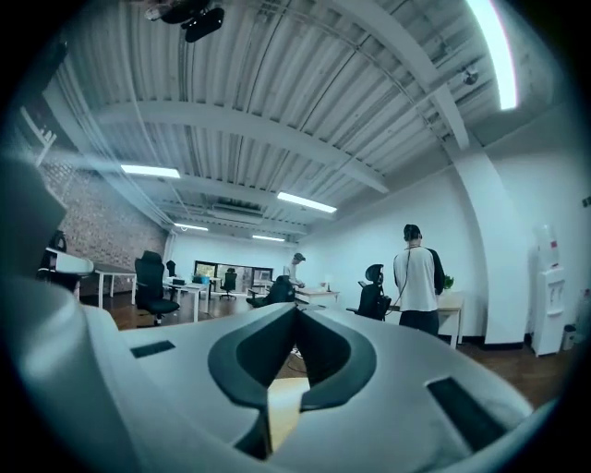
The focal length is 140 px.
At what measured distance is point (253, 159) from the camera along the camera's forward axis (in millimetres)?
2227

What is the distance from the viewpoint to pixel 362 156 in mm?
2051

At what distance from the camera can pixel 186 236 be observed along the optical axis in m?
4.37

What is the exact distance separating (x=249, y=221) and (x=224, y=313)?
2.66 m

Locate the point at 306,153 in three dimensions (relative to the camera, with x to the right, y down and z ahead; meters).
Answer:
(0.140, -1.113, 1.763)

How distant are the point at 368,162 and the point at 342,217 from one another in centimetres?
171.7

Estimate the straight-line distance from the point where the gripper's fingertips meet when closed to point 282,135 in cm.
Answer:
199.6

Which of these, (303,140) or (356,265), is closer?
(303,140)

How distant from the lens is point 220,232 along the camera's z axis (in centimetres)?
463.0

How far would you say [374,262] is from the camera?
2.66 meters

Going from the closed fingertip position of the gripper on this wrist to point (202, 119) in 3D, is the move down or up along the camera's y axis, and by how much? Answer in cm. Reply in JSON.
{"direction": "up", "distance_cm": 141.6}

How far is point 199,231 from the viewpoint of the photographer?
4551 mm

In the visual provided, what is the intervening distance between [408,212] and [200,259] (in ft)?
20.16

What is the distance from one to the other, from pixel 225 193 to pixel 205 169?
0.67 m

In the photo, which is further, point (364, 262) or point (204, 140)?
point (364, 262)

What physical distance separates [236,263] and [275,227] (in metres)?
2.06

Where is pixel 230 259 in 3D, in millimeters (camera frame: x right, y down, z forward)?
(-2485, 929, 4974)

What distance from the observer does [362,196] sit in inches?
121.25

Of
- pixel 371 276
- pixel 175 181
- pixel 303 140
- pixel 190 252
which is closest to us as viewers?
pixel 371 276

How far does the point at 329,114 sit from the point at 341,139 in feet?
1.52

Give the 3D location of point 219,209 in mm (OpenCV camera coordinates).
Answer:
(-2056, -683, 3447)

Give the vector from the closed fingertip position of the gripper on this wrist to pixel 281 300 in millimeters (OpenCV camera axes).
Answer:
(-262, 1151, 2291)

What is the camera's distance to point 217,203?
3.45 meters

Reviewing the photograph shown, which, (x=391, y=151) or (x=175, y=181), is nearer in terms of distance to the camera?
(x=391, y=151)

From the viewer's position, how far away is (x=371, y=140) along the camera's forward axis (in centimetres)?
167.8

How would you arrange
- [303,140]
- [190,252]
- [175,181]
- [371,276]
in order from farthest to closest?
[190,252]
[175,181]
[303,140]
[371,276]

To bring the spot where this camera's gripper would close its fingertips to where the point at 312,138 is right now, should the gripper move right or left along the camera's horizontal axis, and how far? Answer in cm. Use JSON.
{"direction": "right", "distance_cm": 24.5}
